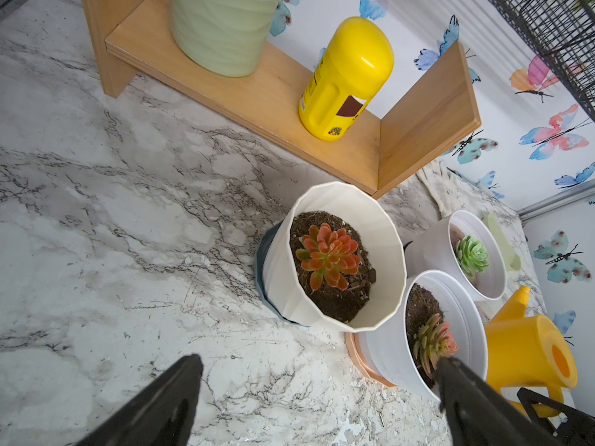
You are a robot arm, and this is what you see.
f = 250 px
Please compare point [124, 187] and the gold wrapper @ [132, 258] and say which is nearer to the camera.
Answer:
no gold wrapper in this image
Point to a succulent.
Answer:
[327, 255]
